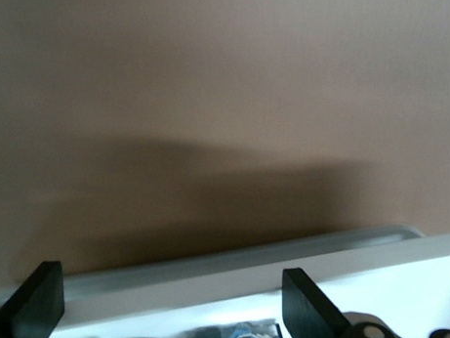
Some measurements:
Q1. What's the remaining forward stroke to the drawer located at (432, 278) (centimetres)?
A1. About 2.7 centimetres, forward only.

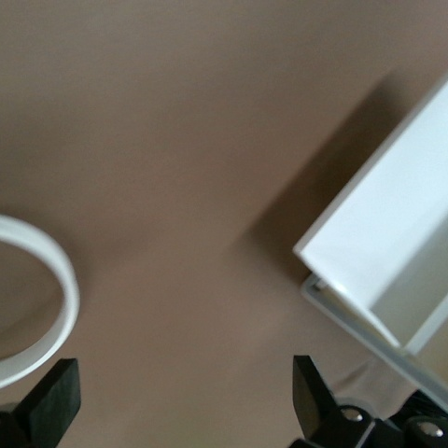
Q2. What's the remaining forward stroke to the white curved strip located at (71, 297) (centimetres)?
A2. About 16.4 centimetres, forward only.

